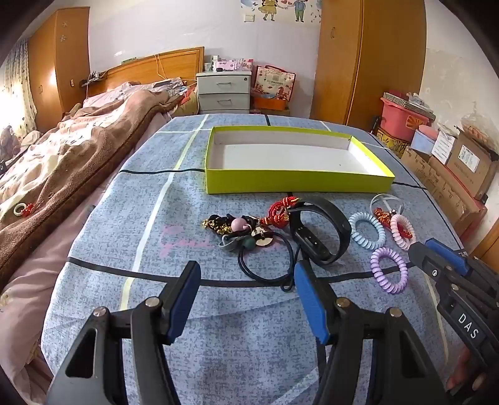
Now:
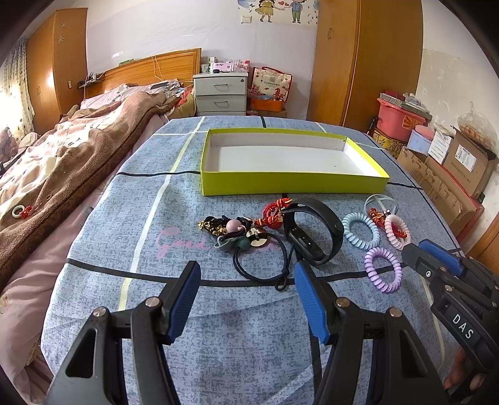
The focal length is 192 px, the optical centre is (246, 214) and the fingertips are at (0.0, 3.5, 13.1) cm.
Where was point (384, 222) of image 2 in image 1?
[390, 222]
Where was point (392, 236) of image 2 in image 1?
[398, 236]
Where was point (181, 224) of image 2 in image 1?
[185, 222]
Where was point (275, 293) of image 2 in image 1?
[281, 294]
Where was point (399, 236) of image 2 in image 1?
[405, 236]
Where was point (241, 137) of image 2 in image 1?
[245, 135]
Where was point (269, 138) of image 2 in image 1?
[274, 136]
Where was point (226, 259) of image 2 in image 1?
[231, 259]
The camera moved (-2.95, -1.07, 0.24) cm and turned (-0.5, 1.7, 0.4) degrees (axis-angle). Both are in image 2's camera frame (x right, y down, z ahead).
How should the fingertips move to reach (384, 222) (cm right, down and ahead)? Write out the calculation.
Same point in image 1: (390, 222)
Lens distortion: too large to triangulate
Estimated depth ~ 19.4 cm
Right of the camera ~ 17.2 cm
Down from the camera ~ 1.0 cm
From the fingertips = (right, down, depth) - fingertips = (17.2, 1.0, 19.4) - (0.0, 3.5, 13.1) = (17.2, -2.5, 6.3) cm
If I closed now, would that point be between the fingertips? no
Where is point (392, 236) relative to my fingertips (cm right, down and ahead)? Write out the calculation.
Same point in image 1: (398, 236)
Lens distortion: too large to triangulate
Estimated depth ~ 17.8 cm
Right of the camera ~ 17.3 cm
Down from the camera ~ 2.6 cm
From the fingertips = (right, down, depth) - fingertips = (17.3, 2.6, 17.8) - (0.0, 3.5, 13.1) = (17.3, -0.9, 4.7) cm
If I closed now, would that point be between the fingertips? no
